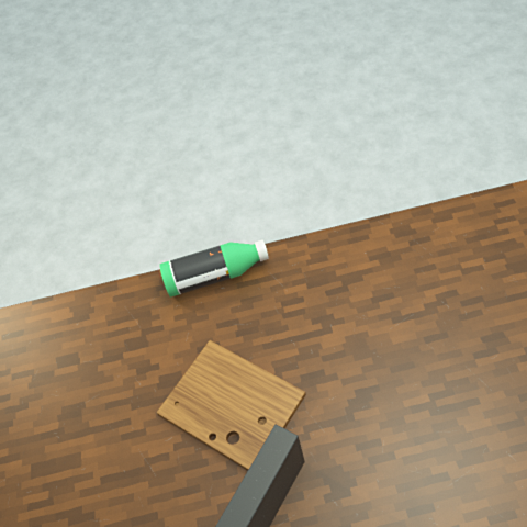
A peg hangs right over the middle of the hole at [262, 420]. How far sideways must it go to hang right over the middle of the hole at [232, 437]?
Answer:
0.043 metres
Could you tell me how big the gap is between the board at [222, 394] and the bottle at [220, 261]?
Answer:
0.086 metres
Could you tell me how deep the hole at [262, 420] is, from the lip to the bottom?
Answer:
0.010 metres
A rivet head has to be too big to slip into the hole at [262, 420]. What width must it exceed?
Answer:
0.012 metres
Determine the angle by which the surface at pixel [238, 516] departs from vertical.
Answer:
90°
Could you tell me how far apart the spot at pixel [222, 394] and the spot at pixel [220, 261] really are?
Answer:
0.194 metres
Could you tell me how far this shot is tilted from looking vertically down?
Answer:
35°
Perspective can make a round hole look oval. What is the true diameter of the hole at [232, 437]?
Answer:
0.018 metres
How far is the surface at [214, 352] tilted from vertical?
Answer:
90°
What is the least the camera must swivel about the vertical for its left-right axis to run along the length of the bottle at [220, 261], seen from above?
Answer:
16°
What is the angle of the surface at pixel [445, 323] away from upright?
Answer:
90°
